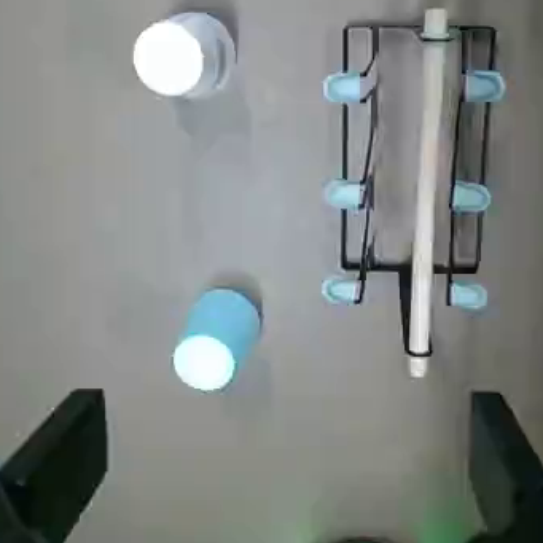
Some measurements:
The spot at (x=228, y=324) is 6.0 centimeters above the work surface.
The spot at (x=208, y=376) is 8.8 centimeters above the work surface.
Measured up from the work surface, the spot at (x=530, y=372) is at 0.0 centimeters.
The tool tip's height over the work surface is 43.5 centimeters.
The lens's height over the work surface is 57.2 centimeters.
